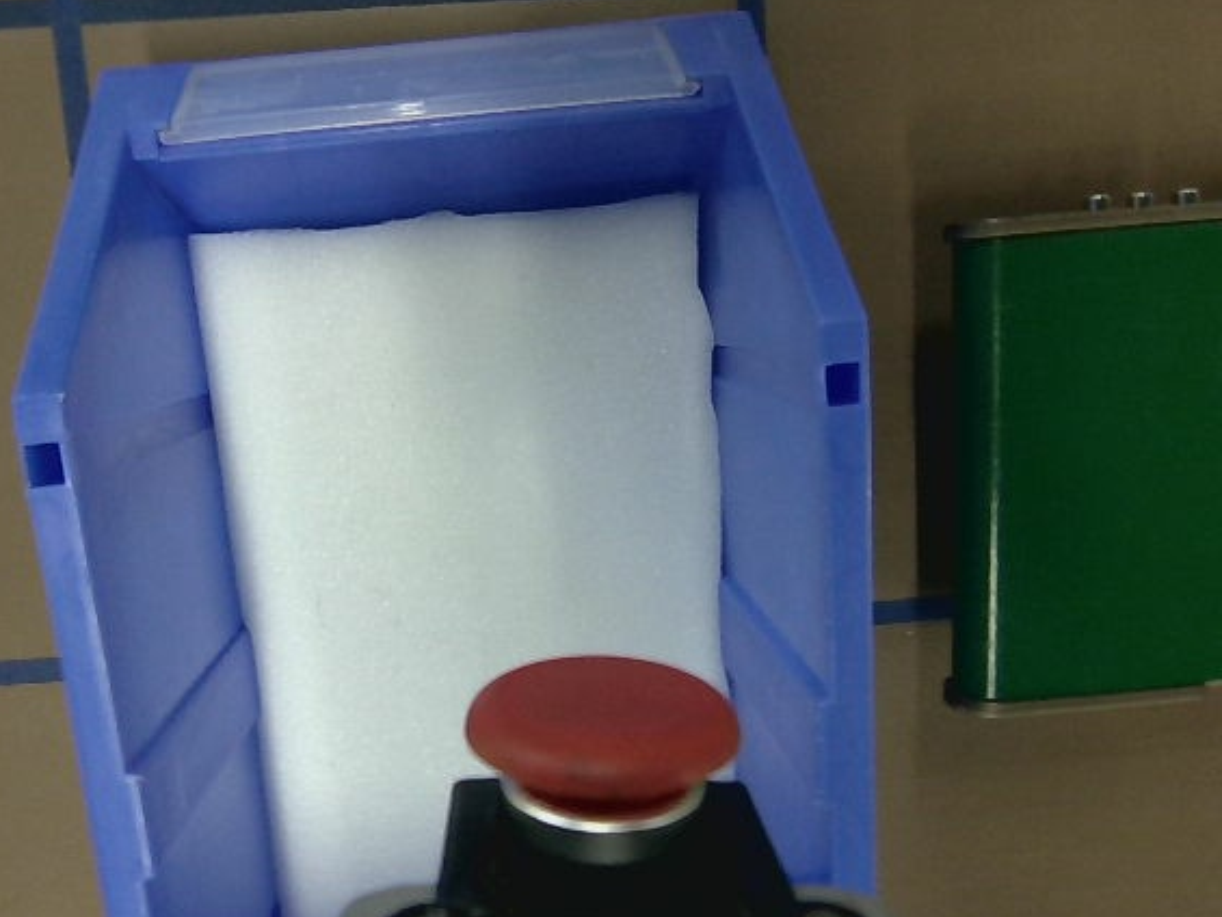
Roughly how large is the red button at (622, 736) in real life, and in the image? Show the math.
Real span ~ 3.7 cm
Edges: (468, 736), (738, 736)
Span in the image = 738 - 468 = 270 px
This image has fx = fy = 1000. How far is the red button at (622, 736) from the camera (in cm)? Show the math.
Depth = focal length * real span / span in the image = 1000 * 3.7 / 270 = 13.7 cm
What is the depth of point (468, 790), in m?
0.143
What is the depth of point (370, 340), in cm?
33.9
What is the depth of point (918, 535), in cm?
39.4
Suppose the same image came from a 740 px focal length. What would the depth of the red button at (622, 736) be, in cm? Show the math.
Depth = focal length * real span / span in the image = 740 * 3.7 / 270 = 10.1 cm
